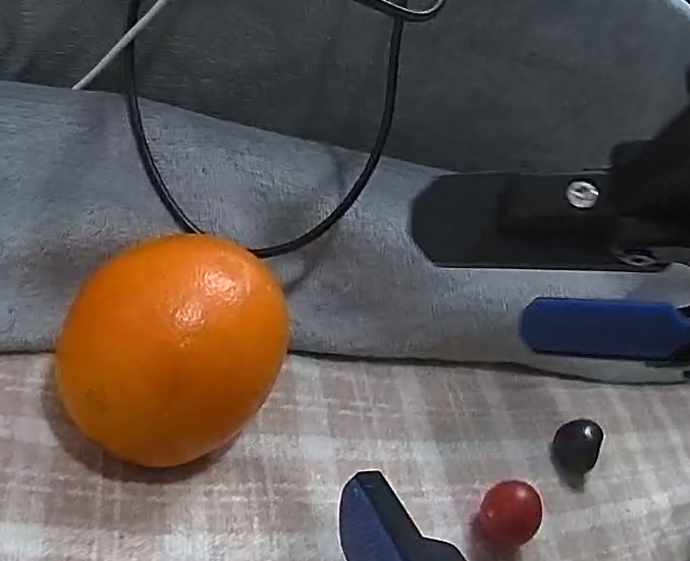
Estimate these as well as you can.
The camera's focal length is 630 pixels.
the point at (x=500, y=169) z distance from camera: 297 millimeters.
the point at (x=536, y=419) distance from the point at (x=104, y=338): 211 millimeters.
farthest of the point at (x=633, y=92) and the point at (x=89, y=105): The point at (x=633, y=92).
